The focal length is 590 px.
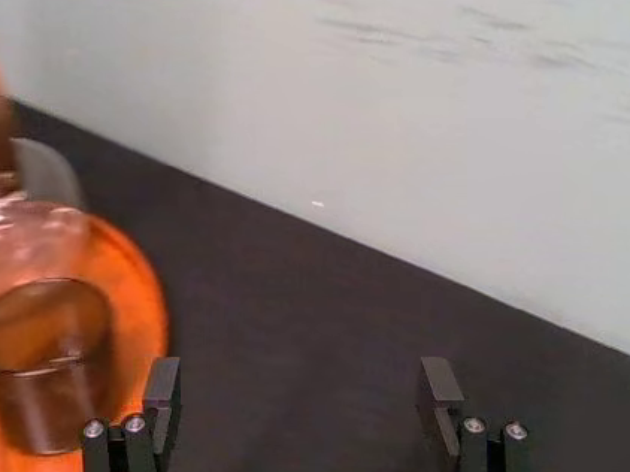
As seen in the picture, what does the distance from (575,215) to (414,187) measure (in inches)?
4.19

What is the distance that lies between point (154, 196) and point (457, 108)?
26.2cm

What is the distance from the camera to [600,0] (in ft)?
1.027

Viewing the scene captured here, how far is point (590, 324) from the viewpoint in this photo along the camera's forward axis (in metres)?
0.400

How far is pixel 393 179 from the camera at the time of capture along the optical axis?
0.431m

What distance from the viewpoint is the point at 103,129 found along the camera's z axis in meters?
0.590

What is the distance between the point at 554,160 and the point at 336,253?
165 millimetres

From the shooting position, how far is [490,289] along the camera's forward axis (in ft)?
1.406

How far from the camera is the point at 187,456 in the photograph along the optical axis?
29.6 centimetres

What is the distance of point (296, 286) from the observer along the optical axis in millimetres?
414

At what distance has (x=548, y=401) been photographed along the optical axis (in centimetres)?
34.6

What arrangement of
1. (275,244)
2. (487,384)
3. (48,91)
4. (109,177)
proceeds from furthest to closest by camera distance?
(48,91)
(109,177)
(275,244)
(487,384)

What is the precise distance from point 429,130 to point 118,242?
0.755ft

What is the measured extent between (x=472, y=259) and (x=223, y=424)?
0.212 metres

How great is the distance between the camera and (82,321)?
11.94 inches

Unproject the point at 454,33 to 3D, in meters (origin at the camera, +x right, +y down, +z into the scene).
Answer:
(0.086, -0.125, 0.361)

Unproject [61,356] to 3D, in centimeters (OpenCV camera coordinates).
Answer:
(-13.8, 6.5, 31.6)

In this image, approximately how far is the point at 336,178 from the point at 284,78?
0.087 meters

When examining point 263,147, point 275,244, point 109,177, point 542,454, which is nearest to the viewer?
point 542,454

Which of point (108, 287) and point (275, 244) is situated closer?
point (108, 287)

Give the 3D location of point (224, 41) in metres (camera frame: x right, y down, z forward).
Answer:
(-0.072, -0.156, 0.457)

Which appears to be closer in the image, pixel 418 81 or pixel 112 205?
pixel 418 81

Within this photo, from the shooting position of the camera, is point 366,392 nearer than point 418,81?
Yes
